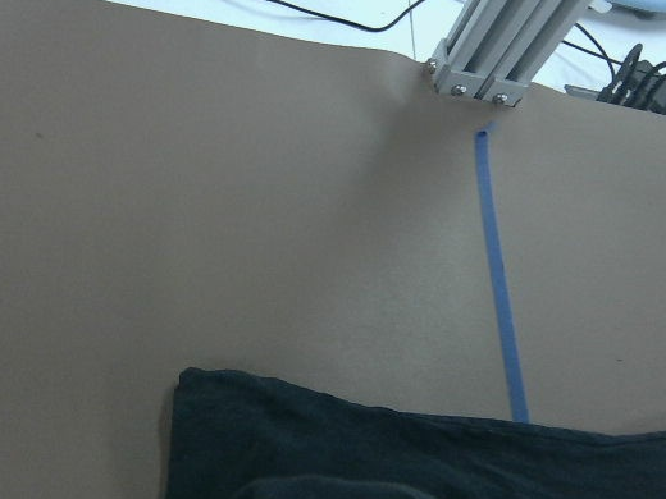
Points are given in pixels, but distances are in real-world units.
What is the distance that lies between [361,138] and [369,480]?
0.213m

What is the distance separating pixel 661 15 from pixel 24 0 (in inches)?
28.09

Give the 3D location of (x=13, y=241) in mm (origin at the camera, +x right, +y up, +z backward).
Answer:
(-164, 4, -302)

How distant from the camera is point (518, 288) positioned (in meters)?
0.372

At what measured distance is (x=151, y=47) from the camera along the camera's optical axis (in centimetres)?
38.3

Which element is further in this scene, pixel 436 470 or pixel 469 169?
pixel 469 169

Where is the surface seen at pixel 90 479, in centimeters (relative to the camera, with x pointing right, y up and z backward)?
(-10.8, -10.2, -26.2)

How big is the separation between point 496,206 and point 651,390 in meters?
0.146

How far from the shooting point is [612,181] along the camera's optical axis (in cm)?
43.9

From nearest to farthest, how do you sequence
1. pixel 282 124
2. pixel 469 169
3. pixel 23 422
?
pixel 23 422, pixel 282 124, pixel 469 169

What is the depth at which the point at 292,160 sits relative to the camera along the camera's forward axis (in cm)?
37.2

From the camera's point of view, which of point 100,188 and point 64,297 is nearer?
point 64,297

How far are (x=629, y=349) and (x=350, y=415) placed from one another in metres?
0.190

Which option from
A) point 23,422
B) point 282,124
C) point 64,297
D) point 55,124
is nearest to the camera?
point 23,422

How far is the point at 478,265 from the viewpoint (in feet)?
1.220

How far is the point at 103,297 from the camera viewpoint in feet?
0.988

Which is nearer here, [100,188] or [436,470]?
[436,470]

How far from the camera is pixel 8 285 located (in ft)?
0.954

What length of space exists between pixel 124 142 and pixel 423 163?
7.46 inches

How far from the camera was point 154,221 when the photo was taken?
32.8cm

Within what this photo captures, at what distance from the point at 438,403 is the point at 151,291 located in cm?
16.4

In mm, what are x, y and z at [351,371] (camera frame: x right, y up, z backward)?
(10, -65, -319)

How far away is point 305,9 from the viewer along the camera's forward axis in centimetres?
59.7
